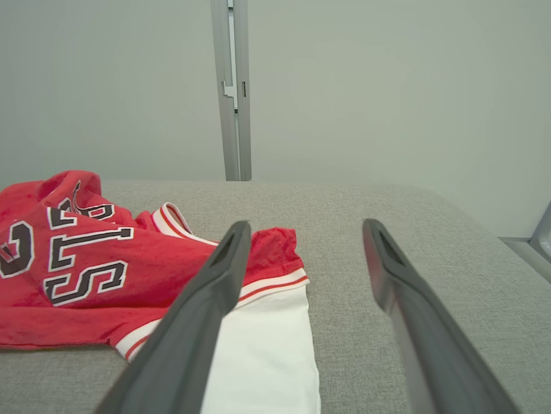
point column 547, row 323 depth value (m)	0.247
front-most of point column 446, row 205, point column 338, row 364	point column 338, row 364
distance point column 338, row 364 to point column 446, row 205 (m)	0.371
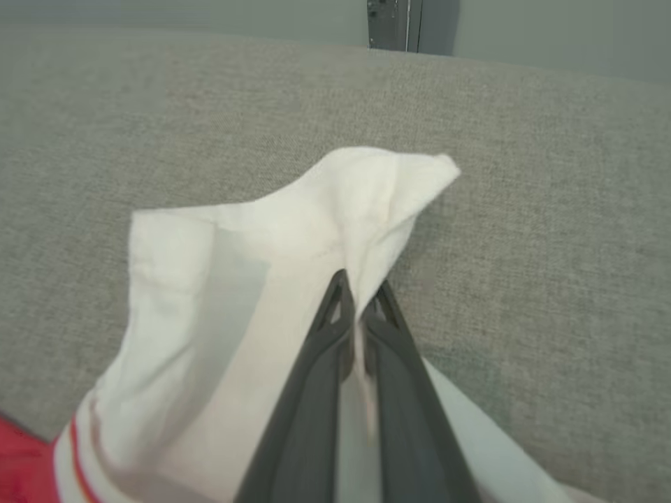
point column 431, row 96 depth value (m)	0.169
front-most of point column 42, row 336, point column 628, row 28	point column 42, row 336
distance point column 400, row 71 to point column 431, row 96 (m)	0.024
